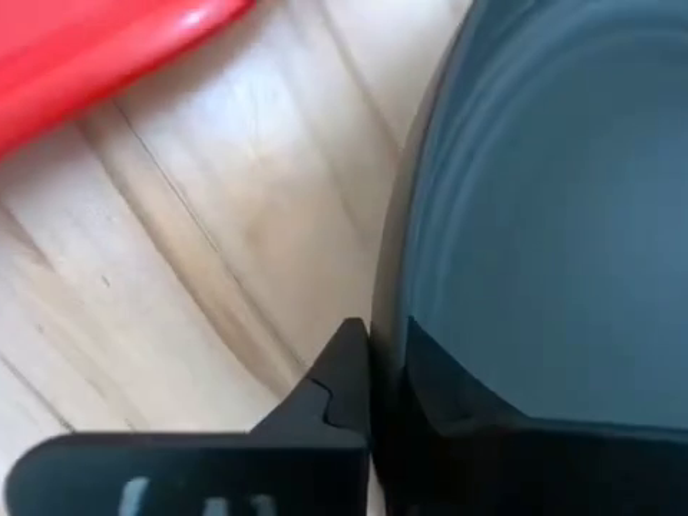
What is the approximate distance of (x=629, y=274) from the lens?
14.8 cm

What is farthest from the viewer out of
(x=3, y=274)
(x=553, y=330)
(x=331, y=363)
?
(x=553, y=330)

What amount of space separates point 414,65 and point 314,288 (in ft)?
0.23

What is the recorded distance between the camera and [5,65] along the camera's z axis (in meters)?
0.10

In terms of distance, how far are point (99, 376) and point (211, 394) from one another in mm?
29

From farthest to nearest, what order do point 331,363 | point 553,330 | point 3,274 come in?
point 553,330, point 3,274, point 331,363

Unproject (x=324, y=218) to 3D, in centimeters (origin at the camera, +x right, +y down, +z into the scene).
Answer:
(-0.6, -1.1, 13.0)

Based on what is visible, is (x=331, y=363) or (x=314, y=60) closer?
(x=331, y=363)

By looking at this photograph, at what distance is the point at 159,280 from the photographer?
0.389 feet

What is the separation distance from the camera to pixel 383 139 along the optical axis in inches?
5.21

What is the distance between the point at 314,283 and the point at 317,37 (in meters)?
0.07

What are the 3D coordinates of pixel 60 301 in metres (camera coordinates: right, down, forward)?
(-0.071, 0.011, 0.112)

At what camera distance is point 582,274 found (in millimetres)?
141

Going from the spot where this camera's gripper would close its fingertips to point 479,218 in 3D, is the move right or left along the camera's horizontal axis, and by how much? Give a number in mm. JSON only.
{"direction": "right", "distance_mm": 31}

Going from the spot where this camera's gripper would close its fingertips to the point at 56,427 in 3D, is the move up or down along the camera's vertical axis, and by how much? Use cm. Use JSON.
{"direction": "down", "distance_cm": 2.5}

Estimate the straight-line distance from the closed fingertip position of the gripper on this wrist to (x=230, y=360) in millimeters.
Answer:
41

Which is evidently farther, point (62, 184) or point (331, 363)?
point (62, 184)

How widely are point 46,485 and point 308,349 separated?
10.0 centimetres

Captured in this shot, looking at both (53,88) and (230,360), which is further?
(230,360)

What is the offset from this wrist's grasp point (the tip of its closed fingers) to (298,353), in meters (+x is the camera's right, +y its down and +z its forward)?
(-0.017, 0.008, 0.023)

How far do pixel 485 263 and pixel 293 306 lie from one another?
0.05 meters

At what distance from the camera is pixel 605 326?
14.7cm

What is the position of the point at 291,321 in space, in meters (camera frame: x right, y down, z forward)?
(-0.015, 0.018, 0.130)

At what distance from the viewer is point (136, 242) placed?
11.6 cm

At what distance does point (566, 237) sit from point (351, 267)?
6.3 cm

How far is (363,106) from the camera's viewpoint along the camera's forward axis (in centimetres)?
13.0

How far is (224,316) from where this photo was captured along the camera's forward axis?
12.4 centimetres
